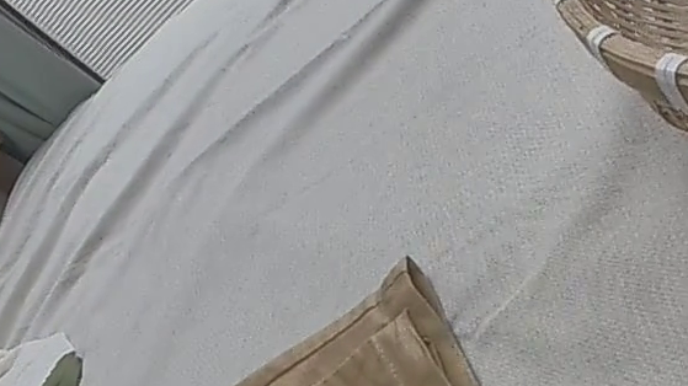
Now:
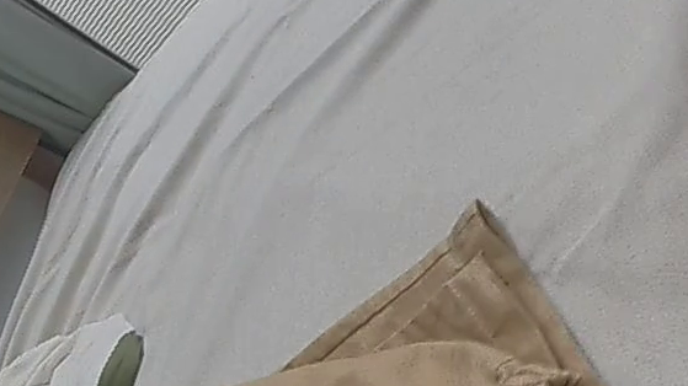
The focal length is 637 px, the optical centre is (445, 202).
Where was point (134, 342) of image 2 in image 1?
[74, 363]
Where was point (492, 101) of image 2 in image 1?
[434, 155]
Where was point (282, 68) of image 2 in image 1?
[239, 98]
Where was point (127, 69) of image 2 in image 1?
[93, 80]
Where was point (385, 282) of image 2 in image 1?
[316, 328]
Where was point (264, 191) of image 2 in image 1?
[210, 222]
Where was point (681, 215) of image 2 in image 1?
[601, 290]
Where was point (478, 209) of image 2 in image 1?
[407, 266]
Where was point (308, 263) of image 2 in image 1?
[245, 301]
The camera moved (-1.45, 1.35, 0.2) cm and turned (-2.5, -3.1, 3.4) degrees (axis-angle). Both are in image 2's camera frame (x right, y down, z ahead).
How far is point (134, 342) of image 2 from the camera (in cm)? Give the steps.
Match in image 1: (74, 363)
Lens distortion: too large to triangulate
Depth ≈ 52.6 cm
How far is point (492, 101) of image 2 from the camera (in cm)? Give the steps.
Match in image 1: (434, 155)
Lens distortion: small
Without the rotation = (434, 155) rotated by (2.5, 3.1, -3.4) degrees = (465, 127)
Parallax in x = 465 − 492 = -27 px
Pixels from centre = 465 − 445 = 20 px
Depth = (focal length × move right − pixels from centre × move ahead) / parallax = (637 × (-1.45) − 20 × 0.2) / (-27) = (-923.65 − 4) / (-27) = -927.65 / (-27) = 34.4 cm
